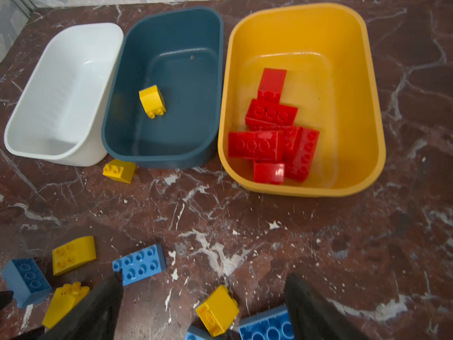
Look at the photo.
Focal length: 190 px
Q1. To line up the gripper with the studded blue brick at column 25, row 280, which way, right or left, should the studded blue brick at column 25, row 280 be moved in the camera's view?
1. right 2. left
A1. 1

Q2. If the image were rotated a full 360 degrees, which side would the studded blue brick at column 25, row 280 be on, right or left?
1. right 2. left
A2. 2

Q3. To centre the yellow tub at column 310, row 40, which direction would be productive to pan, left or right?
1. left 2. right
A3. 2

